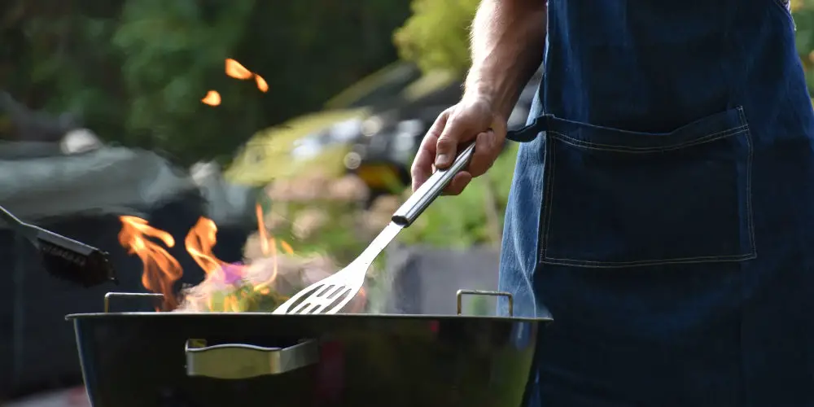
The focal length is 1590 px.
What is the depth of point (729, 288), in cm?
207.7
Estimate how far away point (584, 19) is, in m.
2.15
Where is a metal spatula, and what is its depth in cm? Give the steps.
Pixel: (356, 270)
Edge pixels: (273, 312), (474, 150)
Apparent size = sqrt((474 - 273)^2 + (312 - 150)^2) = 258 px
True size ≈ 31.6 cm
Depth = focal length * true size / apparent size = 1590 * 31.6 / 258 = 194.7 cm
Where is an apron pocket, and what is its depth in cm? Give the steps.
Pixel: (648, 194)
Edge pixels: (544, 202), (749, 187)
Apparent size = sqrt((749 - 544)^2 + (202 - 187)^2) = 206 px
True size ≈ 27.1 cm
Depth = focal length * true size / apparent size = 1590 * 27.1 / 206 = 209.2 cm
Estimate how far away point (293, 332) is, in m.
1.72
